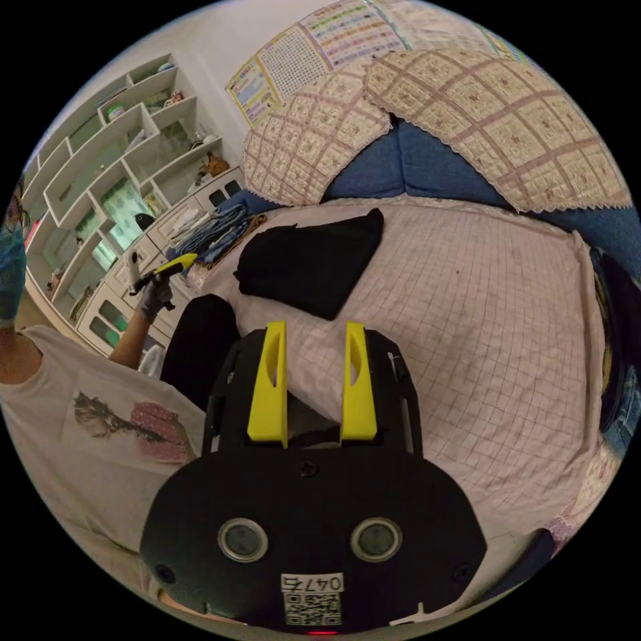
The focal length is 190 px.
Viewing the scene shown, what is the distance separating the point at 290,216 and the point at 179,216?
1.114 m

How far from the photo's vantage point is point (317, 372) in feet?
0.955

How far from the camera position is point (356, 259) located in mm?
372

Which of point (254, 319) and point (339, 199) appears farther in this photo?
point (339, 199)

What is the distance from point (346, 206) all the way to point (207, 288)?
64.0cm

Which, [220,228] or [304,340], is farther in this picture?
[220,228]

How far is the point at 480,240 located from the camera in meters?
0.290

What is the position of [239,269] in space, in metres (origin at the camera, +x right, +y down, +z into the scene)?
(-0.267, -0.176, 0.554)

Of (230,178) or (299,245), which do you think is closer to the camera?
(299,245)

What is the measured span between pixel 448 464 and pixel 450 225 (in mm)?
473

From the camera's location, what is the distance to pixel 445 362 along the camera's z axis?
20.9 cm

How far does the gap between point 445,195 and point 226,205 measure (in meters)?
1.313

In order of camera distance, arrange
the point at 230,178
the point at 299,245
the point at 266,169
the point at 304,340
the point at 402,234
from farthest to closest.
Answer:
the point at 230,178 → the point at 266,169 → the point at 299,245 → the point at 402,234 → the point at 304,340

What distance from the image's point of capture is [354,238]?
1.363 feet

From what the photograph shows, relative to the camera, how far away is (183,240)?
0.711 meters

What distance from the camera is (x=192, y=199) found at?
3.585 ft

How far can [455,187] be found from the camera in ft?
1.215

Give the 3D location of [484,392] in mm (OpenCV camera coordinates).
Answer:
(195, 82, 166)

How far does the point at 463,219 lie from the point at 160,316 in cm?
206.9

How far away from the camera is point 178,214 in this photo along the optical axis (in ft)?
3.531

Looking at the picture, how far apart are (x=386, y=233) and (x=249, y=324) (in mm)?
400

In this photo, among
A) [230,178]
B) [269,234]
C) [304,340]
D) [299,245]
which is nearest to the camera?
[304,340]

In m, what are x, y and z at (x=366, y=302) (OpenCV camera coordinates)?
(0.076, -0.037, 0.314)
